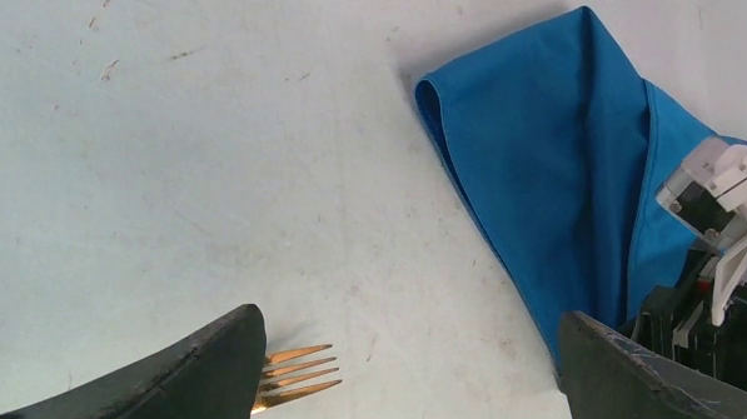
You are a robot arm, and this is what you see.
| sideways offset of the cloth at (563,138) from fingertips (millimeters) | right 108 |
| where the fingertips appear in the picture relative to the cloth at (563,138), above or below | below |
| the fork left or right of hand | left |
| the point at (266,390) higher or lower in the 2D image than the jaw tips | lower |
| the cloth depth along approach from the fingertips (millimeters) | 225 |
